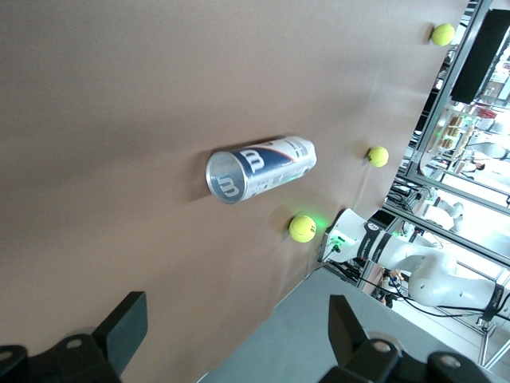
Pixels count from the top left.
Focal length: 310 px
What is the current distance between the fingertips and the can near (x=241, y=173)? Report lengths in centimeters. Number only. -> 27.3
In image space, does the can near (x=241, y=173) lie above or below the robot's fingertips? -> above
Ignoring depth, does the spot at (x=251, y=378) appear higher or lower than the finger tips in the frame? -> lower
